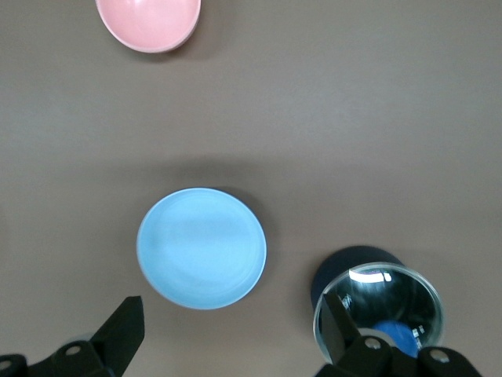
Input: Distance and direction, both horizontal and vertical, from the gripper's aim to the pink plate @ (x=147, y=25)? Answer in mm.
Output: 134 to the left, then 257 up
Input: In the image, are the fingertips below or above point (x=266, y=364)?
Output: above
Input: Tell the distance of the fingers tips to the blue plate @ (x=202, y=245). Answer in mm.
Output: 330
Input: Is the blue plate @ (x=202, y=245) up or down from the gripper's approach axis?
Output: down
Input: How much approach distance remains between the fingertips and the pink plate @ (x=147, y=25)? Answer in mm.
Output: 288
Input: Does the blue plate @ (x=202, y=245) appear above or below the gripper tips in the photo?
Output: above
